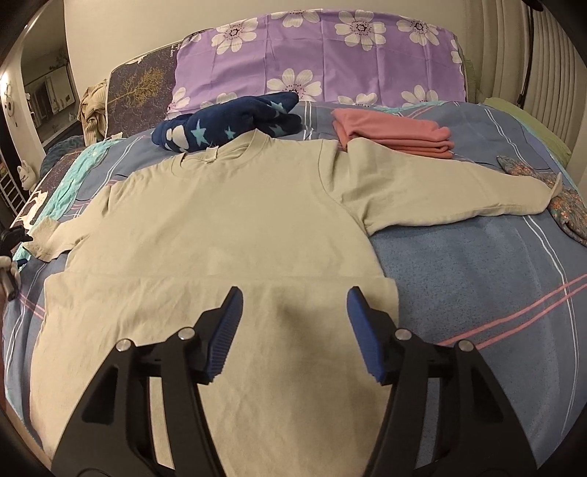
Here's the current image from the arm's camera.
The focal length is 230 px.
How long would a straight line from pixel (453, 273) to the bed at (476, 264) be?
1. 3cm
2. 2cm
1. 3cm
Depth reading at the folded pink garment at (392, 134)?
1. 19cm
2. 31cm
2. 31cm
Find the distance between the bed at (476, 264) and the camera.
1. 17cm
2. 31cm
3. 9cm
1. 17cm
